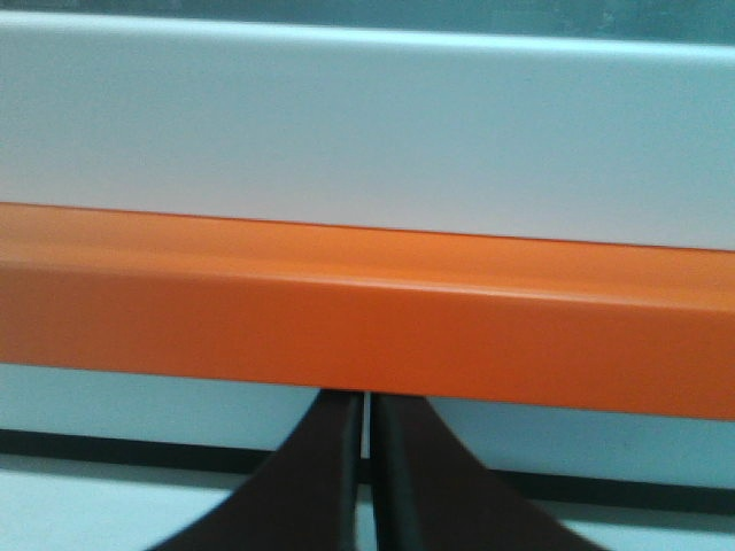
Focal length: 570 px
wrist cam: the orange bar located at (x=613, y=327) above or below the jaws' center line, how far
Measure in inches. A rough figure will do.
1 inch up
